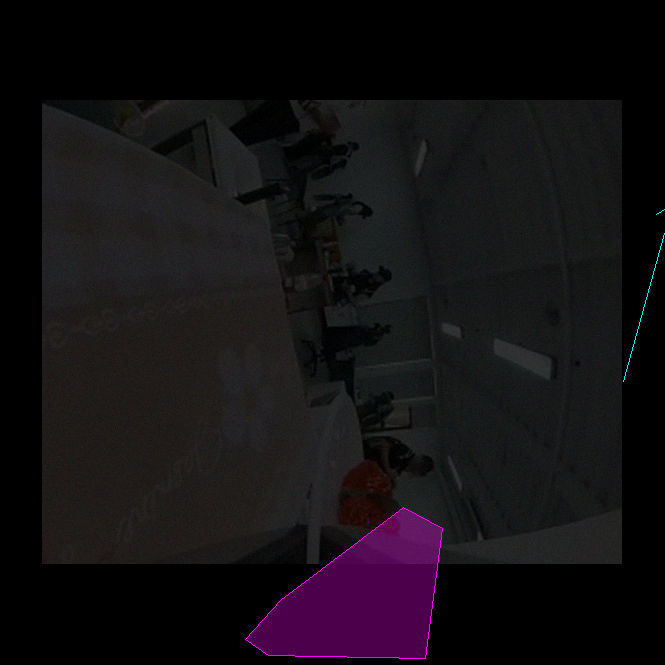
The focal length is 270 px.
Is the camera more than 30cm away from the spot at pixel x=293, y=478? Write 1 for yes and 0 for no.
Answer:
1
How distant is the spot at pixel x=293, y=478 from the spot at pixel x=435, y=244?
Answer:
They're about 539cm apart.
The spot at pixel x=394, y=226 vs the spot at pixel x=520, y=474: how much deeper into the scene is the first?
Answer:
About 220cm.
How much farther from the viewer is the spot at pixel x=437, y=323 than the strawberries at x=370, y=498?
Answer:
506cm.
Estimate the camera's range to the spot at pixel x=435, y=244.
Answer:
Somewhere near 508cm.
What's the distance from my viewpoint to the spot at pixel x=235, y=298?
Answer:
The depth is 42cm.
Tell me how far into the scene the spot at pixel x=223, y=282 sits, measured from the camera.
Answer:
Looks like 39cm.
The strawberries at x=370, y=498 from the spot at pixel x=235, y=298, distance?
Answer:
I get 37cm.
